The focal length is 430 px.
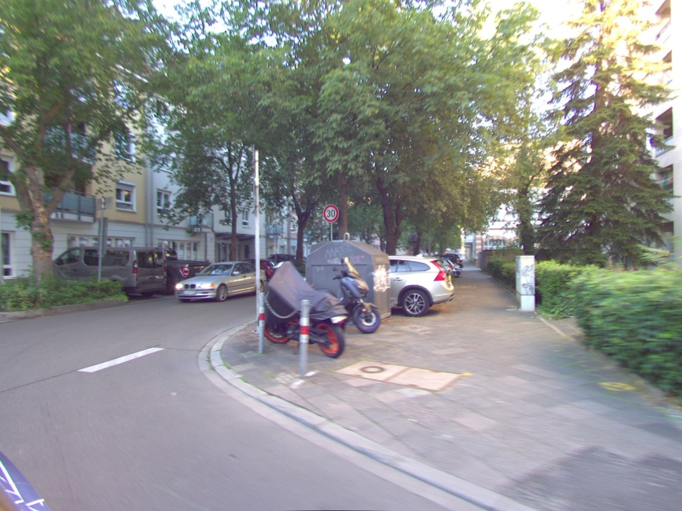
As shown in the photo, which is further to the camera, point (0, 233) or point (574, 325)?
point (0, 233)

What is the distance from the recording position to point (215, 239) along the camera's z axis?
32.5 metres

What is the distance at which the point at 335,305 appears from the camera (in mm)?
5831

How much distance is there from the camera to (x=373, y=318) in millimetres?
7999

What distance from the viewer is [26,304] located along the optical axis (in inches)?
462

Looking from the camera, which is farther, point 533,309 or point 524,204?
point 524,204

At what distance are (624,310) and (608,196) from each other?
1688 centimetres

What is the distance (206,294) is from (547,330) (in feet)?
37.3

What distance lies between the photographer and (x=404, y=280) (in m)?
10.7

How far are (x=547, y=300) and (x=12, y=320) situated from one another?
13.7m

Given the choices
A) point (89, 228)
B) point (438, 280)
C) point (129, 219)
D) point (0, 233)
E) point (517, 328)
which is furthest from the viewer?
point (129, 219)

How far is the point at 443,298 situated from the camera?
10516 millimetres

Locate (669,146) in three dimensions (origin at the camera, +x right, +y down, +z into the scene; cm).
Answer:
(1473, -477, 1918)

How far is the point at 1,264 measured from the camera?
14.8 meters

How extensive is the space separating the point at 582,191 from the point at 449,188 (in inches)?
269

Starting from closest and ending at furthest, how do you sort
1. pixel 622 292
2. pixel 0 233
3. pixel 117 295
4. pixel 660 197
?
pixel 622 292
pixel 117 295
pixel 0 233
pixel 660 197

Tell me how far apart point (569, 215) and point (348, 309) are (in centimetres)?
1721

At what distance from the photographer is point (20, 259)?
18.1m

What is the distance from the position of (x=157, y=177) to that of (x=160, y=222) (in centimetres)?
276

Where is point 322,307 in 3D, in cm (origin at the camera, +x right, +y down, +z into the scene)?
(-25, 69, 578)

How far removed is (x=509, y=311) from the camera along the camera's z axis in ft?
36.5

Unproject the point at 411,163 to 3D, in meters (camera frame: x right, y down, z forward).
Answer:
(1.93, -2.45, 11.61)

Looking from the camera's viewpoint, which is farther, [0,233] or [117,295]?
[0,233]
